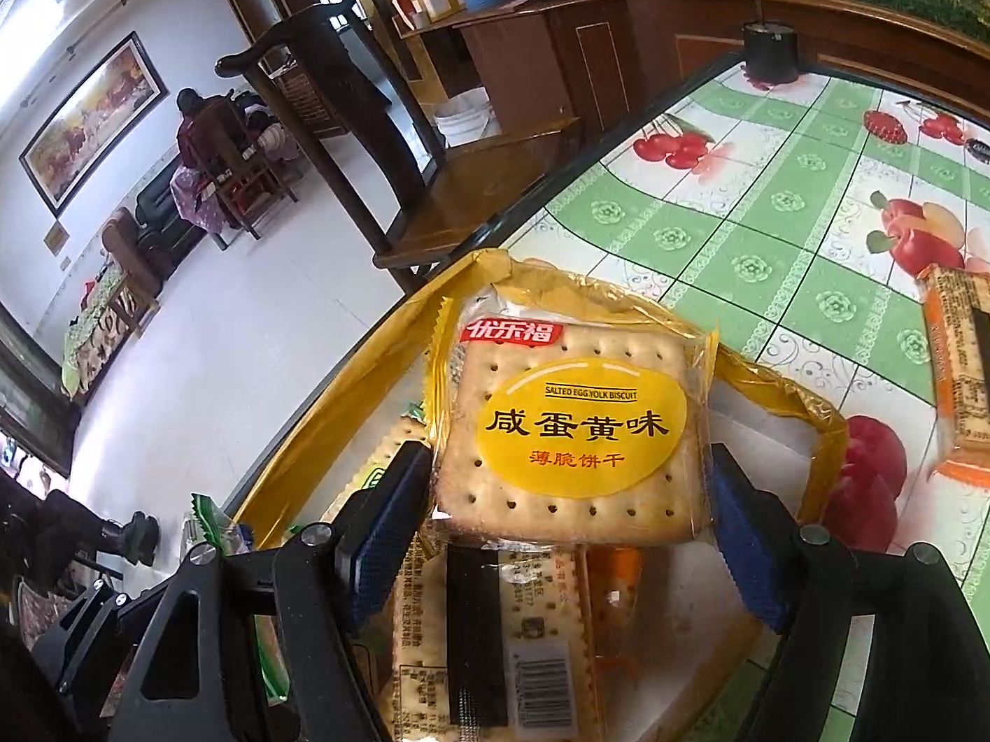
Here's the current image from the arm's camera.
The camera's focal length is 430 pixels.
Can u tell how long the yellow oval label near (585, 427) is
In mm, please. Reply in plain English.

At its longest, the yellow oval label near (585, 427) measures roughly 54 millimetres.

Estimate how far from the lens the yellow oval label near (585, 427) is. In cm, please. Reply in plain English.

Relative to the camera, the yellow oval label near (585, 427) sits at a depth of 10.7 centimetres.

